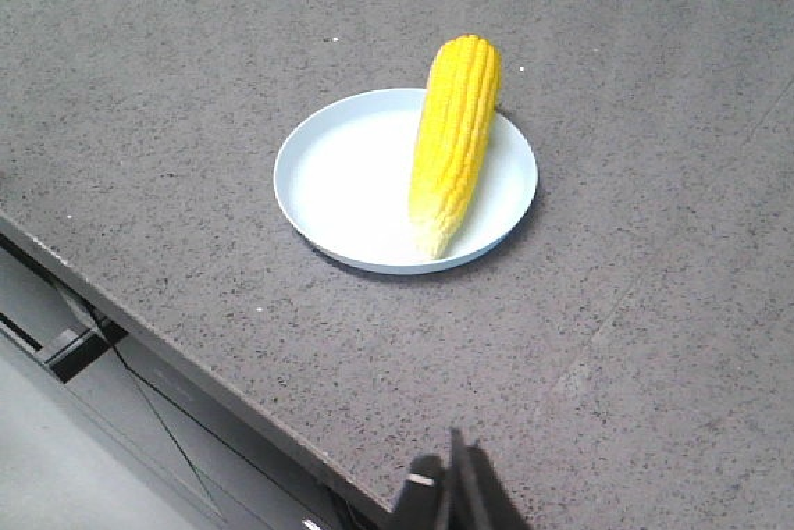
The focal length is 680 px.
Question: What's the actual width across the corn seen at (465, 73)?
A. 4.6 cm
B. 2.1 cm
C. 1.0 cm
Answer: A

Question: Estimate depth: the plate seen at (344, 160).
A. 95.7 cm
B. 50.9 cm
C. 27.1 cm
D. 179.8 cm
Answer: B

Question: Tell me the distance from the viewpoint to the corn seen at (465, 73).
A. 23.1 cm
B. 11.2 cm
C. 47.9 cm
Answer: C

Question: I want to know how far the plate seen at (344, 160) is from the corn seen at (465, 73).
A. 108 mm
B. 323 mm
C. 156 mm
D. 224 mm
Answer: A

